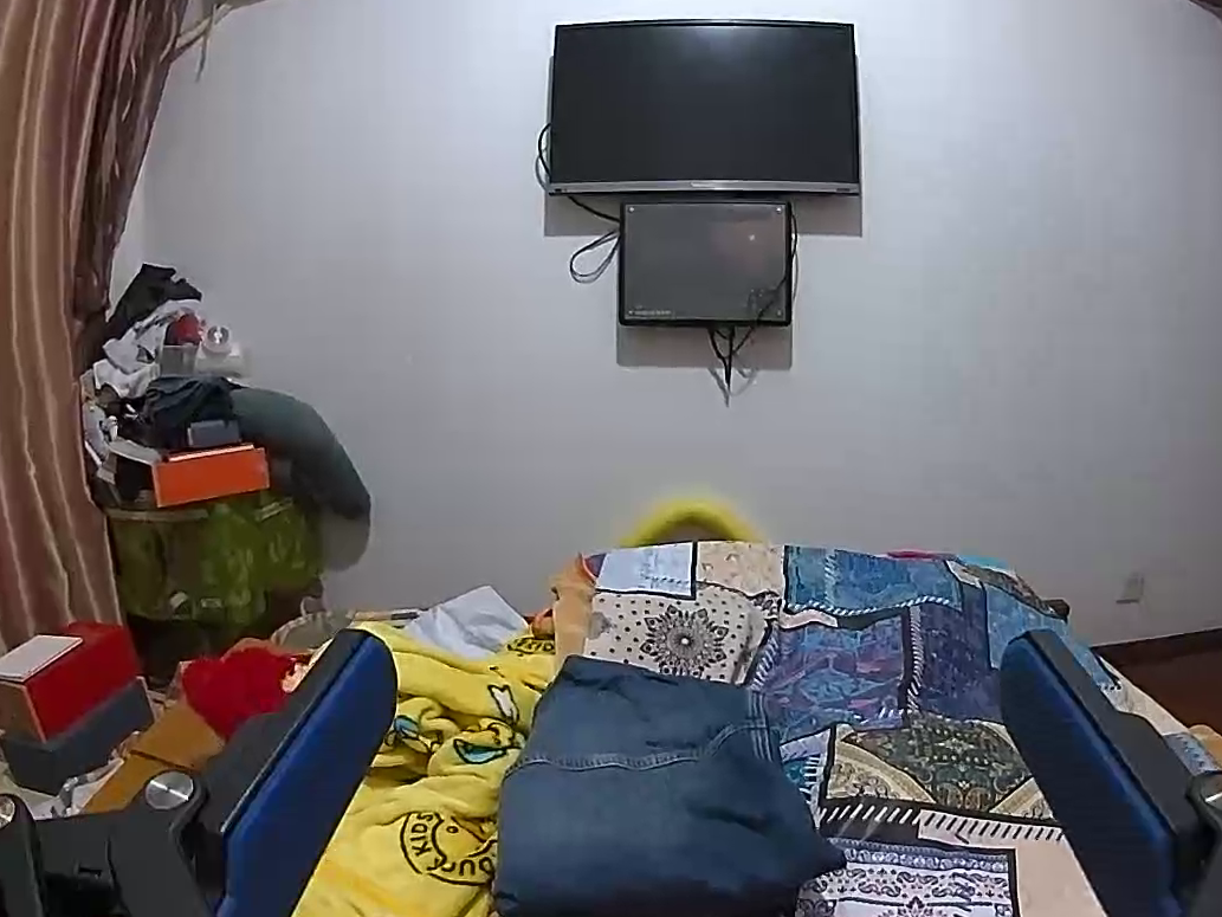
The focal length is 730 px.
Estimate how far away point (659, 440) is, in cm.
172.8
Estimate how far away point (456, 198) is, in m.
1.64
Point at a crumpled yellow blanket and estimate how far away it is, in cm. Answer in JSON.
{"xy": [411, 805], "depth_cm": 53.2}
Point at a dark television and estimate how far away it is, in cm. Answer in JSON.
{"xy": [706, 105], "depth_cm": 154.3}
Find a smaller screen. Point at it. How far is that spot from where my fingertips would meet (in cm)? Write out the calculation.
Where the fingertips would meet: at (696, 620), depth ≈ 13.1 cm
Smaller screen: at (706, 264), depth ≈ 159.0 cm
Ahead = object depth − fingertip depth = 159.0 − 13.1 = 145.9 cm
Right of the fingertips ≈ 2.0 cm
Down from the fingertips ≈ -40.4 cm
Total distance = √(ahead² + right² + down²) = √(145.9² + 2.0² + (-40.4)²) = 151.4 cm
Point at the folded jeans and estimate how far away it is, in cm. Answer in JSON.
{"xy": [659, 792], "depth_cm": 48.3}
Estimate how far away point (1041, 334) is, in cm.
167.9
